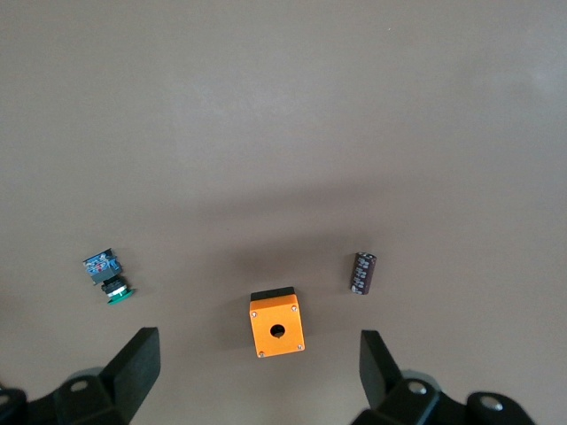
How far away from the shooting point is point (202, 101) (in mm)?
491

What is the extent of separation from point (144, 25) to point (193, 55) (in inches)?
2.93

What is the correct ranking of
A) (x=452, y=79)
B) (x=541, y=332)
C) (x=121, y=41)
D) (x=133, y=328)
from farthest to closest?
(x=541, y=332) → (x=133, y=328) → (x=452, y=79) → (x=121, y=41)

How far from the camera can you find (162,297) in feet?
1.796

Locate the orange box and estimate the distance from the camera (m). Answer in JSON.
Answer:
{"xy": [276, 326], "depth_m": 0.521}

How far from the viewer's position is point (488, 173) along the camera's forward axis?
54.6 centimetres

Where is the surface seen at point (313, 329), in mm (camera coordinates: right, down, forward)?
(46, 196, 579)

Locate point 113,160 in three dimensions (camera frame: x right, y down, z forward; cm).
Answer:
(-25.1, -7.8, 49.8)

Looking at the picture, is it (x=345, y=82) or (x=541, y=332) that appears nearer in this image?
(x=345, y=82)

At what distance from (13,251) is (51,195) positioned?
0.109m

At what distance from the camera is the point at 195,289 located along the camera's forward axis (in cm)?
54.9

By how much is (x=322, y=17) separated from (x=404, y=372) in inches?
23.57

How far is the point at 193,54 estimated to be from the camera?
0.477m

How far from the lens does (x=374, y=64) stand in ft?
1.635

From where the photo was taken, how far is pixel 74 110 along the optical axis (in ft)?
1.577

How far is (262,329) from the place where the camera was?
1.649 ft

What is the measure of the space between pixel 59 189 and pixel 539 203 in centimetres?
75.6

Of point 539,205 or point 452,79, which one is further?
point 539,205
